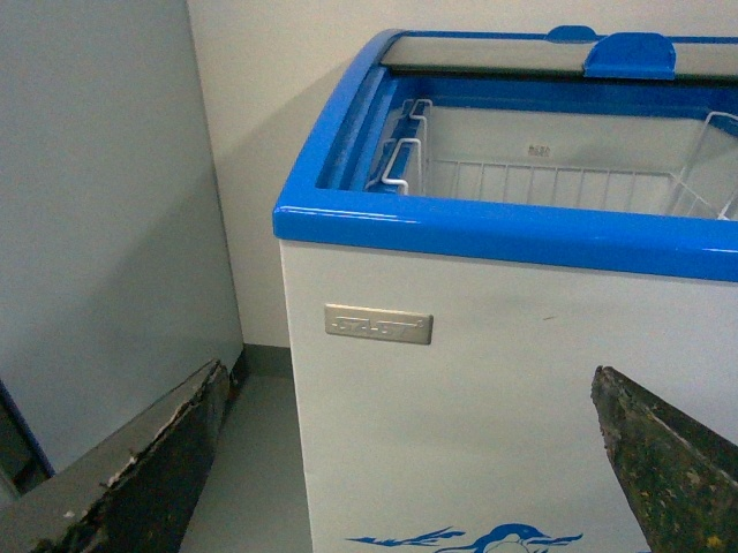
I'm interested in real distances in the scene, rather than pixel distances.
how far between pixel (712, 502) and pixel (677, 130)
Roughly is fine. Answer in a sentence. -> Pixel (712, 502) and pixel (677, 130) sit about 794 mm from each other.
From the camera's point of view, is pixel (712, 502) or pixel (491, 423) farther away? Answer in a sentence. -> Out of pixel (491, 423) and pixel (712, 502), the one further from the camera is pixel (491, 423).
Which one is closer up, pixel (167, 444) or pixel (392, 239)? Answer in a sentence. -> Of pixel (167, 444) and pixel (392, 239), the camera is closer to pixel (167, 444).
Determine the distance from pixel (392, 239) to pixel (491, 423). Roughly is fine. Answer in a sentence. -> From pixel (392, 239) to pixel (491, 423) it is 165 mm.
